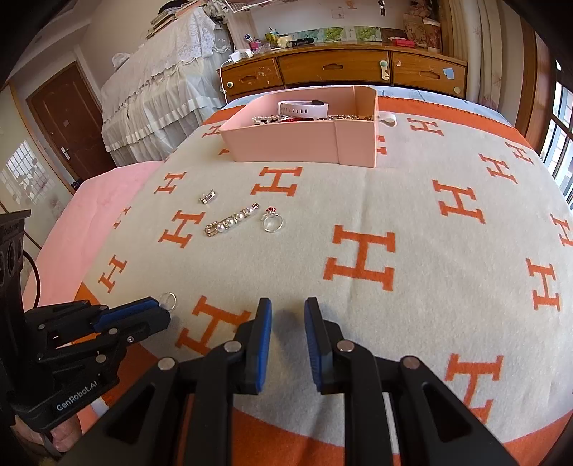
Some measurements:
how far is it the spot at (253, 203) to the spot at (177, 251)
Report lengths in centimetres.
8.5
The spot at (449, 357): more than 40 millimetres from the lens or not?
Yep
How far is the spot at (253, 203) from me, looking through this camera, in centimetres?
19.8
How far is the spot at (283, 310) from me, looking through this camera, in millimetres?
133
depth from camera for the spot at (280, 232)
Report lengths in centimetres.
17.0
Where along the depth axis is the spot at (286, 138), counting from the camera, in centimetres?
19.9
